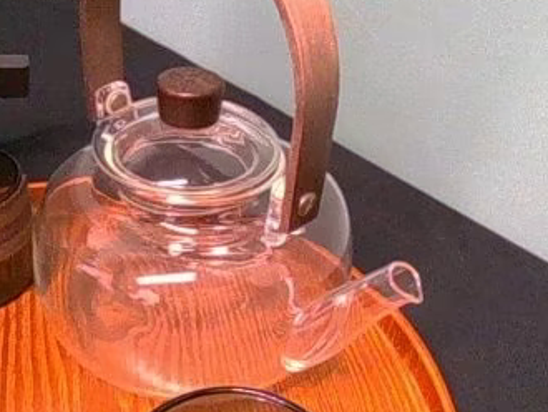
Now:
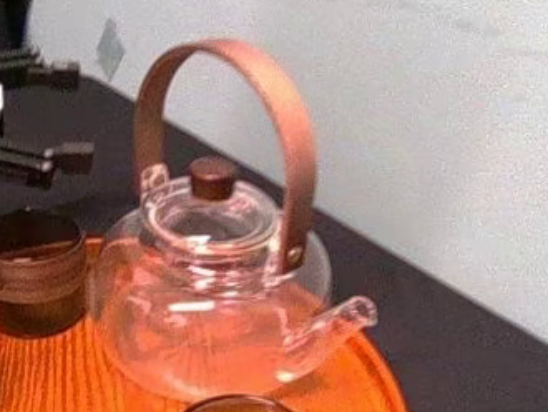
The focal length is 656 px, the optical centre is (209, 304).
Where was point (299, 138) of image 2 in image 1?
[312, 29]
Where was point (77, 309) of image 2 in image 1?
[22, 276]
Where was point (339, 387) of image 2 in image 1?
[365, 379]
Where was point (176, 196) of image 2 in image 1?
[142, 125]
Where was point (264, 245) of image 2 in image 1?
[263, 189]
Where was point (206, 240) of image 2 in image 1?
[183, 184]
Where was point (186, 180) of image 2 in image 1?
[155, 101]
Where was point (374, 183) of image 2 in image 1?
[395, 103]
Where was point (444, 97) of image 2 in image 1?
out of view
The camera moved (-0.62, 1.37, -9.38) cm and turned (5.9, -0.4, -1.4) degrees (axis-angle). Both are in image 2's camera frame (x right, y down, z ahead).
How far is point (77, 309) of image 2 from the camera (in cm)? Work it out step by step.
Same point in image 1: (22, 276)
Lens distortion: small
Without the rotation = (22, 276) rotated by (-5.9, 0.4, 1.4) degrees = (27, 339)
Parallax in x = 27 - 77 = -50 px
Pixels from centre = 27 - 209 = -182 px
Depth = (focal length · move right - pixels from centre · move ahead) / parallax = (656 · (-0.62) - (-182) · (-9.38)) / (-50) = (-406.72 - 1707.16) / (-50) = -2113.88 / (-50) = 42.3 cm
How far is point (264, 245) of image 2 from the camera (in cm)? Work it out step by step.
Same point in image 1: (263, 189)
Lens distortion: small
Without the rotation = (263, 189) rotated by (-5.9, 0.4, 1.4) degrees = (269, 259)
Parallax in y = 259 - 245 = 14 px
Pixels from centre = 259 - 304 = -45 px
Depth = (focal length · move down - pixels from centre · move ahead) / parallax = (656 · 1.37 - (-45) · (-9.38)) / 14 = (898.72 - 422.1) / 14 = 476.62 / 14 = 34.0 cm
